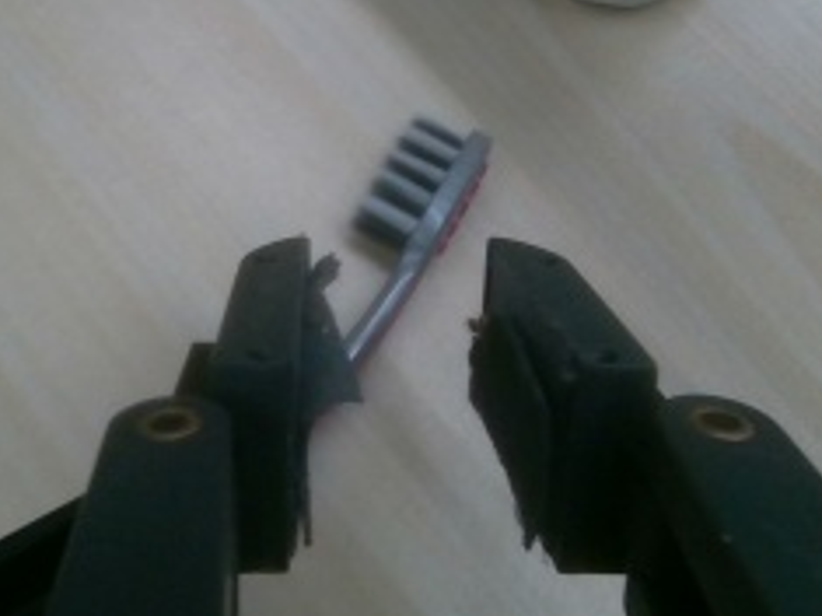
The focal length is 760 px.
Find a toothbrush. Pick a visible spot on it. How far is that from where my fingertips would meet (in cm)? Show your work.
Where the fingertips would meet: pixel (387, 292), depth ≈ 11.2 cm
Toothbrush: pixel (428, 180), depth ≈ 15.2 cm
Ahead = object depth - fingertip depth = 15.2 - 11.2 = 4.0 cm
Right of the fingertips ≈ 1.1 cm
Down from the fingertips ≈ -2.0 cm
Total distance = √(ahead² + right² + down²) = √(4.0² + 1.1² + (-2.0)²) = 4.6 cm
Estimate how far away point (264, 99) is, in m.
0.158
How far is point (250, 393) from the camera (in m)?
0.075
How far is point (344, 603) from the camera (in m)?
0.129
